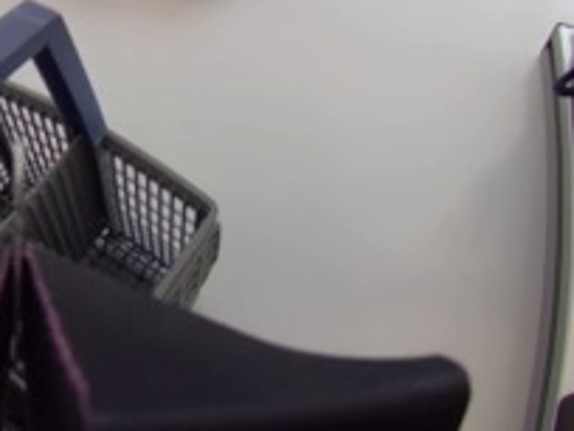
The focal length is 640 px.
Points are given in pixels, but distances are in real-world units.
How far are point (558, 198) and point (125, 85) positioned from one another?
323 mm

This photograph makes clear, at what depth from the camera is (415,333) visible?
39.0 centimetres

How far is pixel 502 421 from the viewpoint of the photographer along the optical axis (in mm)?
375

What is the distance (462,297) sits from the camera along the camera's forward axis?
0.404 metres

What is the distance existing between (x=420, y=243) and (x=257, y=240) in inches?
4.26

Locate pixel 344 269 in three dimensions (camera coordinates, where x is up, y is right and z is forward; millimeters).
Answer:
(-33, 37, 401)

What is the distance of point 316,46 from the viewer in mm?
470

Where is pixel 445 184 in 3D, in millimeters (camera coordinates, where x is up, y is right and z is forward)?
(17, 112, 436)

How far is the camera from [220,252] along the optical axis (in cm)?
39.2

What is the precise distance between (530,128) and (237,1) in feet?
0.827

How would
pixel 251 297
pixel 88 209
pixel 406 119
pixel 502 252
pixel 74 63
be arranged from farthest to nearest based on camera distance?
pixel 406 119, pixel 502 252, pixel 251 297, pixel 88 209, pixel 74 63

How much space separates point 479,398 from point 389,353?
6.9 cm

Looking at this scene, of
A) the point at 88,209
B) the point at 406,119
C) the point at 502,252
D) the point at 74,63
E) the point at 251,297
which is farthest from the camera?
the point at 406,119

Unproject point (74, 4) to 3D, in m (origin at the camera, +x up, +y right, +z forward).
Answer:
(0.166, -0.162, 0.459)

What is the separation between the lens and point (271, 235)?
1.320ft

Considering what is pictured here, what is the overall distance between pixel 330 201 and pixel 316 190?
12 mm

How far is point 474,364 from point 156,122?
26.7 cm

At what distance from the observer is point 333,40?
0.475 metres

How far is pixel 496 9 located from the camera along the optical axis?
514mm

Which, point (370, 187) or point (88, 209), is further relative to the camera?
point (370, 187)

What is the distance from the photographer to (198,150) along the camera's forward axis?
1.379 feet

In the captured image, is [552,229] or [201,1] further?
[201,1]

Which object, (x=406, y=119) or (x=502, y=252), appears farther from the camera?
(x=406, y=119)
